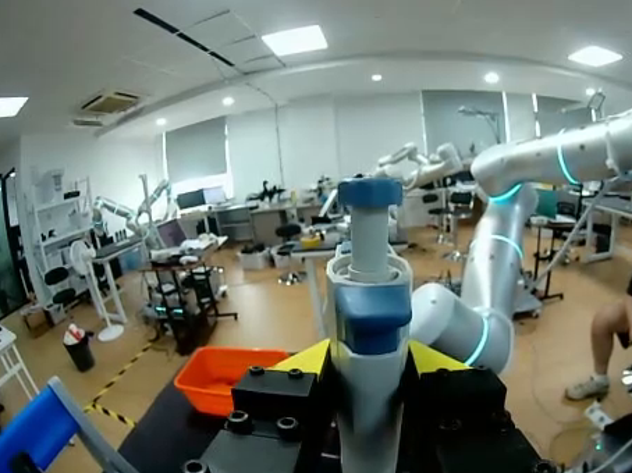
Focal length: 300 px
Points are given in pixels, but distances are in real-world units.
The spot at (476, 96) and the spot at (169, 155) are 6.13 metres apart.
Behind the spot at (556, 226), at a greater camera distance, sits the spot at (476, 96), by 2.66 metres.
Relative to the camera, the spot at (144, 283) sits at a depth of 3.85 metres.
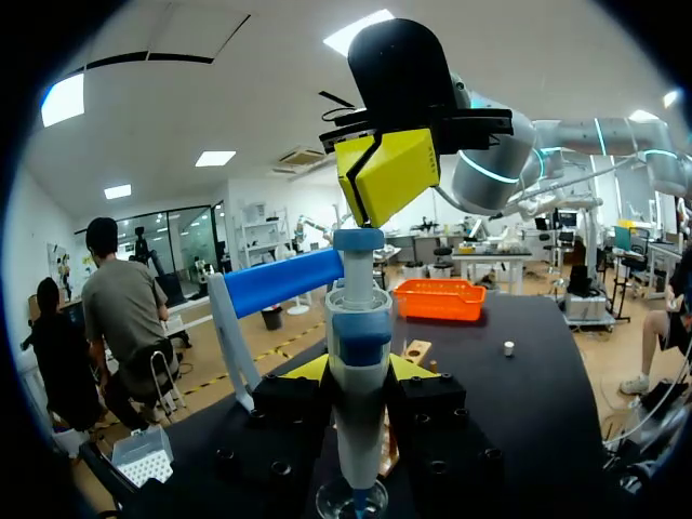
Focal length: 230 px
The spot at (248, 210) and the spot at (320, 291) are 2.35 metres apart.
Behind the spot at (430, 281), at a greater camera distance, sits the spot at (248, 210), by 3.56 metres.
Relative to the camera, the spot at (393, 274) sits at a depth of 4.65 metres.
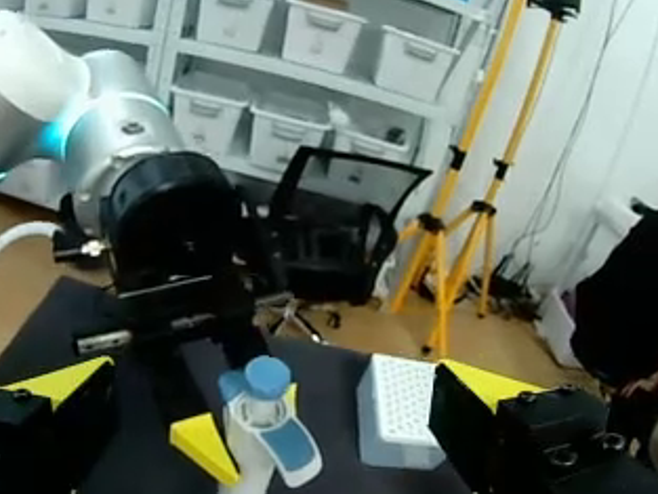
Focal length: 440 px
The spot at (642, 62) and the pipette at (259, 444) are 2.80 metres apart.
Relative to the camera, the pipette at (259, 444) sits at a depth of 0.17 metres.
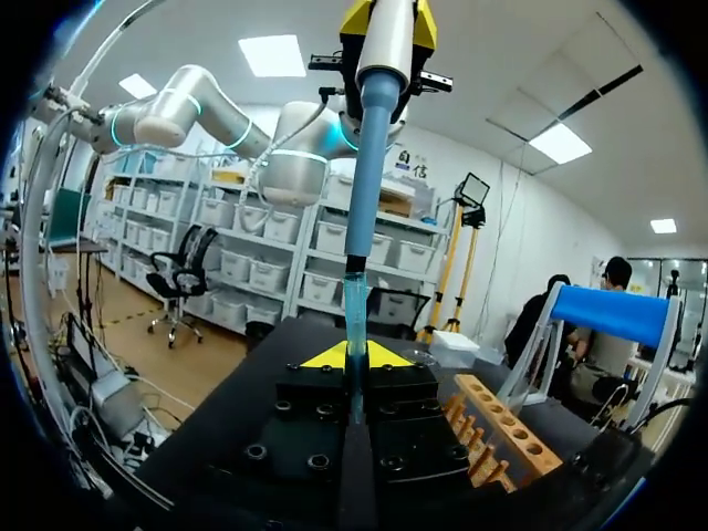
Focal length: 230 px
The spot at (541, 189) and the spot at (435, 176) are 1.72 metres apart.
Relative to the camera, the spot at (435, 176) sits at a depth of 2.41 metres.
